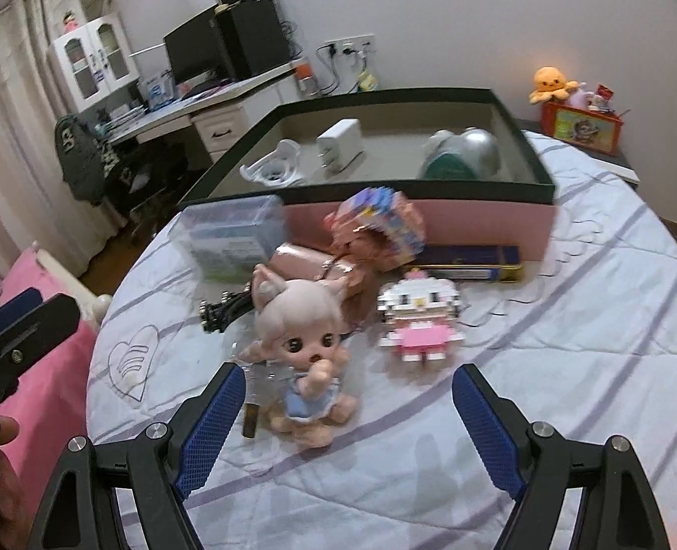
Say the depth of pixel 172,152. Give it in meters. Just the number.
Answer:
1.683
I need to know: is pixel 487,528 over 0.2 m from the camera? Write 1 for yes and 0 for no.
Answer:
0
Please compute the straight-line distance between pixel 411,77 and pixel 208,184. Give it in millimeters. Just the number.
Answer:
1293
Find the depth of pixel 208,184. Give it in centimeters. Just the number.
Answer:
26.6
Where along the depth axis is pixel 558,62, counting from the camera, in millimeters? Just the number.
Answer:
791
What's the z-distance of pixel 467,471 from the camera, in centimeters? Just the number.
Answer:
11.0
